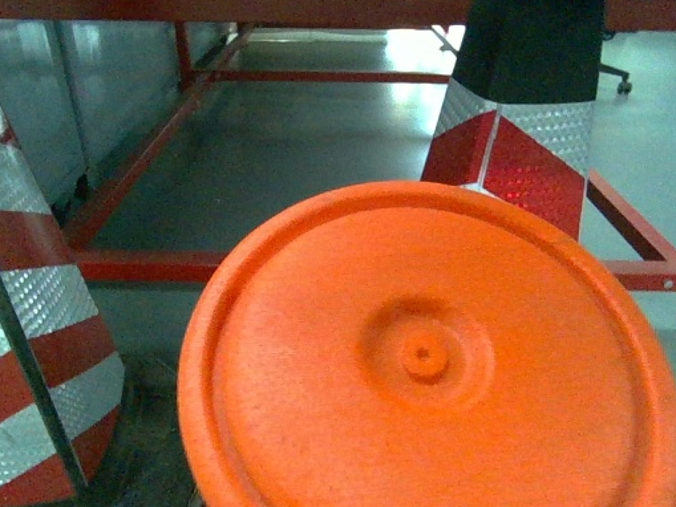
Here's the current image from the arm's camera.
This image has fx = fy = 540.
Depth-wise, the orange disc at (433, 380) or point (543, 9): which comes first?
(A) point (543, 9)
(B) the orange disc at (433, 380)
Answer:
(B)
Depth-wise, point (113, 426) or point (12, 177): which comes first?
(A) point (113, 426)
(B) point (12, 177)
Answer:
(B)
Depth-wise, point (20, 230) or point (77, 130): which comes first?
(A) point (20, 230)
(B) point (77, 130)
Answer:
(A)
Depth-wise, point (445, 150) or point (498, 74): which comes first?
(A) point (498, 74)
(B) point (445, 150)
Answer:
(A)
